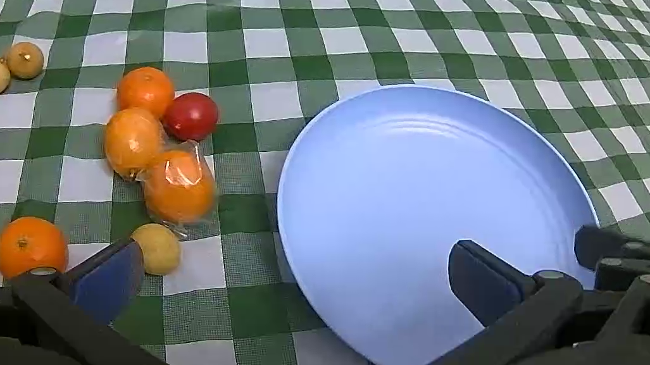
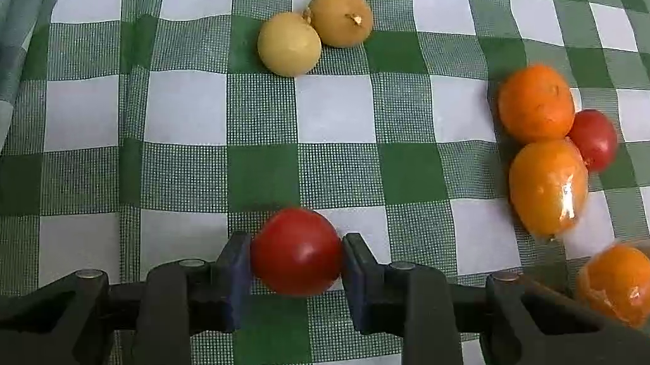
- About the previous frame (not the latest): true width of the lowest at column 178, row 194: 3.8cm.
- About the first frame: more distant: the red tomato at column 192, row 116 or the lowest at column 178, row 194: The red tomato.
